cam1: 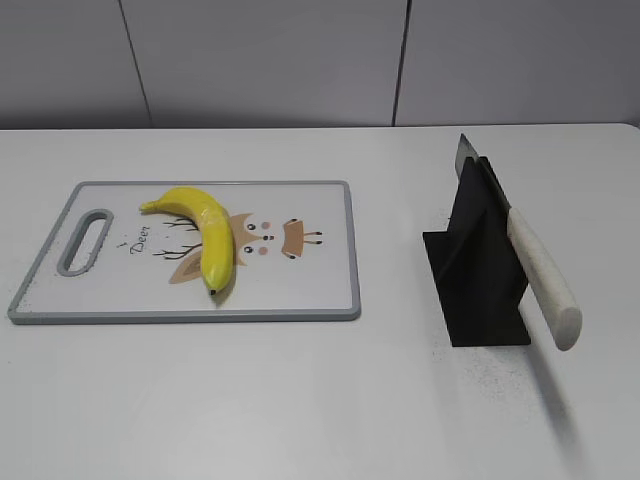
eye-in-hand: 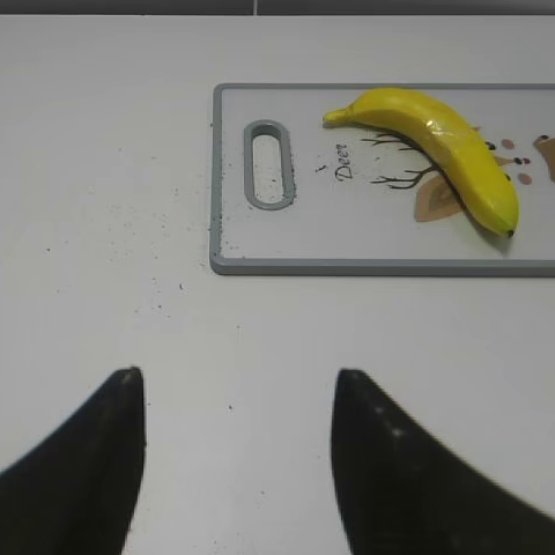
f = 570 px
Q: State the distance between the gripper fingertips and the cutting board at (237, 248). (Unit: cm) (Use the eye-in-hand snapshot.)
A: ~31.2 cm
